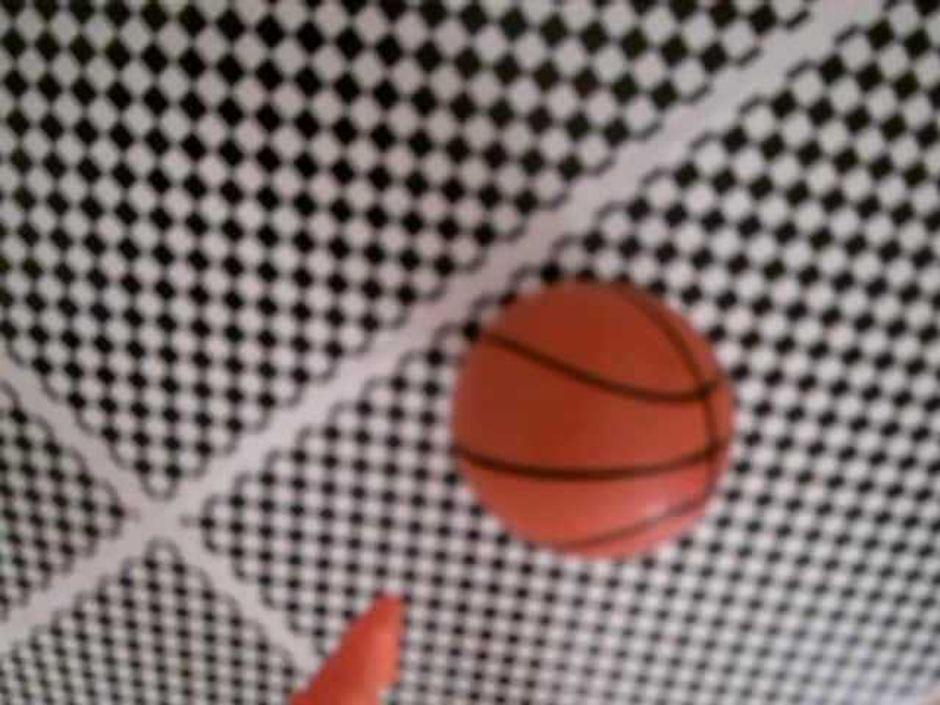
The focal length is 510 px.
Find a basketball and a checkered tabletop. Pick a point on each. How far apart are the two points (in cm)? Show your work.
Basketball: at (588, 416), depth ≈ 8.4 cm
Checkered tabletop: at (219, 219), depth ≈ 13.0 cm
Offset across the image ≈ 9.4 cm
Depth offset = 13.0 - 8.4 = 4.6 cm
Total distance = √(offset across the image² + depth offset²) = √(9.4² + 4.6²) = 10.5 cm
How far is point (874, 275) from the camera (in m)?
0.132
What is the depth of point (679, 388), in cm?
8.5
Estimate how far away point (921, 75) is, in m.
0.114
